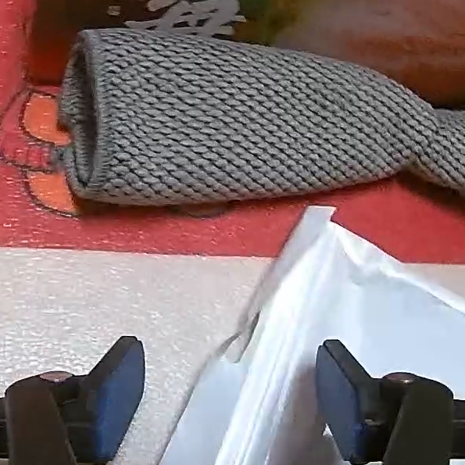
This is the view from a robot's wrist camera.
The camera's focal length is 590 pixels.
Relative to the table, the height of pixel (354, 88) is 35 millimetres.
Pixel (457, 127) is 29 millimetres above the table.
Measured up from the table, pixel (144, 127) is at 29 millimetres.
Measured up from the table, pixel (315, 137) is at 24 millimetres.
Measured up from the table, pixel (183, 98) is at 34 millimetres.
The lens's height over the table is 165 millimetres.
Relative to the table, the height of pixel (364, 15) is 54 millimetres.
